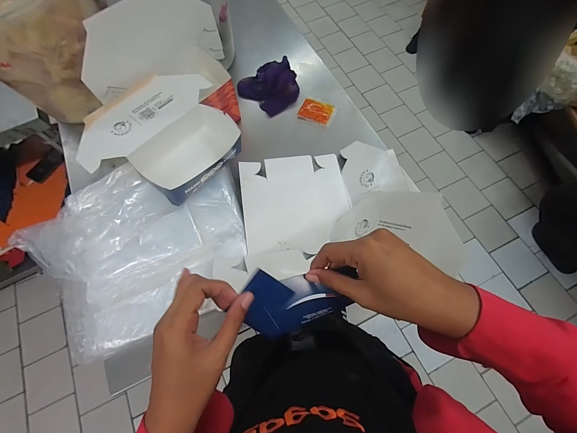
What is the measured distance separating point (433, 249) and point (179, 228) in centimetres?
96.7

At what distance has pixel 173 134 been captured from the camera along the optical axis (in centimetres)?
51.9

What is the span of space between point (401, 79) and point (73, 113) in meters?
1.72

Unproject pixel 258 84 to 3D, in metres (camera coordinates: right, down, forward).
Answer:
(-0.076, -0.332, 0.670)

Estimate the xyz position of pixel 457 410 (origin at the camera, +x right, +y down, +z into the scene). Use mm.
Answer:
(141, 163, 224)

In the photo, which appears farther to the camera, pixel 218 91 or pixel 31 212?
pixel 31 212

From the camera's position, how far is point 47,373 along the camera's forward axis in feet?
3.75

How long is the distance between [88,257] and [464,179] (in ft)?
5.43

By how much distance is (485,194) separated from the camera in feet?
4.58

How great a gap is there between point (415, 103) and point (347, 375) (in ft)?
5.56

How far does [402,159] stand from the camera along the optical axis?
1477 millimetres

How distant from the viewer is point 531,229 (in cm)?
128.4

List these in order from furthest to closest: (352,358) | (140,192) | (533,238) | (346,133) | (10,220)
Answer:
(533,238) → (10,220) → (346,133) → (140,192) → (352,358)

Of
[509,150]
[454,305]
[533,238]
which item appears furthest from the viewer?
[509,150]

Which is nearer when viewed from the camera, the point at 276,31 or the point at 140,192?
the point at 140,192

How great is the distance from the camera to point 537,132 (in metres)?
1.38

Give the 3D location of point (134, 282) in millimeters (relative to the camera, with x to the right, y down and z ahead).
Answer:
(-268, 115, 464)

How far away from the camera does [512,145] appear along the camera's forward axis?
1455 mm

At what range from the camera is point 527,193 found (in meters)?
1.36

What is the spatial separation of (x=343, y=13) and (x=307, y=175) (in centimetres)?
194.6

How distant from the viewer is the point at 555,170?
1.33 meters

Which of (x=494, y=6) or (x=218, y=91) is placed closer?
(x=218, y=91)

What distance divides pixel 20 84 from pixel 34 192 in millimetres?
552
